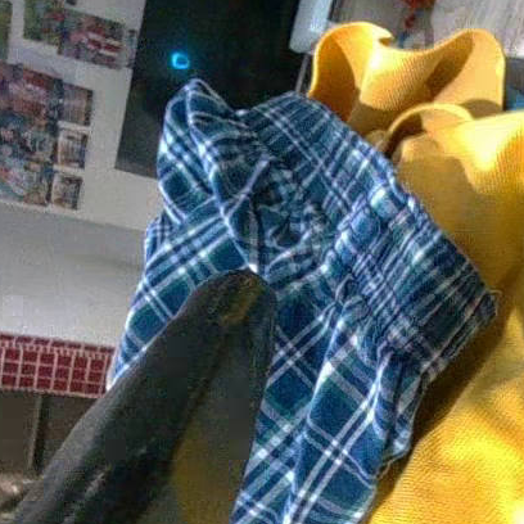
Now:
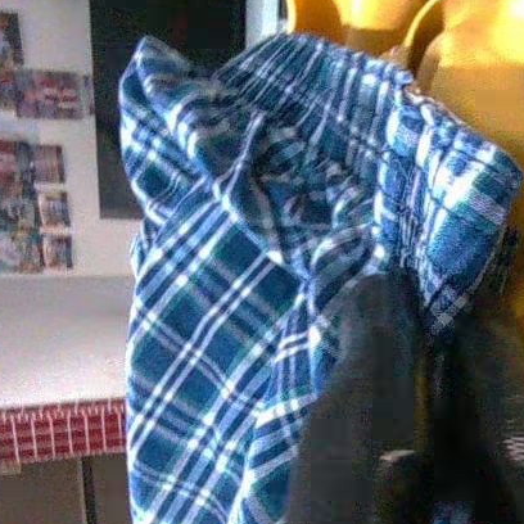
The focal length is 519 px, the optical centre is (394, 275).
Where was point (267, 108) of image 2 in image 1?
[276, 153]
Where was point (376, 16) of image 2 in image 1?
[376, 99]
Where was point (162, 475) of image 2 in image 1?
hidden
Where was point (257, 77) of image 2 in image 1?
[275, 126]
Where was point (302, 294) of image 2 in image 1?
hidden
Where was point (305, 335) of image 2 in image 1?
hidden
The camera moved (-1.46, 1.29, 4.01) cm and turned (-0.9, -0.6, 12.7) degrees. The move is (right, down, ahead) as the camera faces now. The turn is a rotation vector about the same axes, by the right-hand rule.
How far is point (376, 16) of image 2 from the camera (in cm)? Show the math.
Same point in image 1: (376, 99)
Lens distortion: small
Without the rotation = (376, 99) rotated by (0.9, 0.6, -12.7) degrees = (342, 98)
Shift in y = 98 - 16 = 82 px
Pixels from centre = 98 - 275 = -177 px
Depth = (focal length × move down - pixels from centre × move ahead) / shift = (519 × 1.29 - (-177) × 4.01) / 82 = (669.51 - (-709.77)) / 82 = 1379.28 / 82 = 16.8 cm
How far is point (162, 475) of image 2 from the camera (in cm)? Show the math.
Same point in image 1: hidden, so can't triangulate
Depth ≈ 13.6 cm
